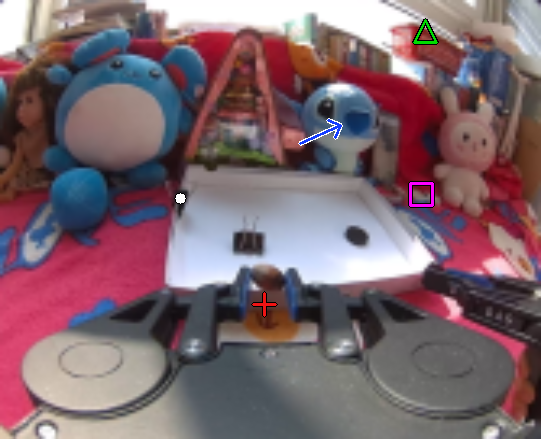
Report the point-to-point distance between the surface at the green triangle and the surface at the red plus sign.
Straight line: 690 millimetres.
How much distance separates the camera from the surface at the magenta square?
507 millimetres or so.
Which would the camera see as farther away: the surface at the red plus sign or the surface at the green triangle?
It would be the surface at the green triangle.
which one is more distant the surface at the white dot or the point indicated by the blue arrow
The more distant is the point indicated by the blue arrow.
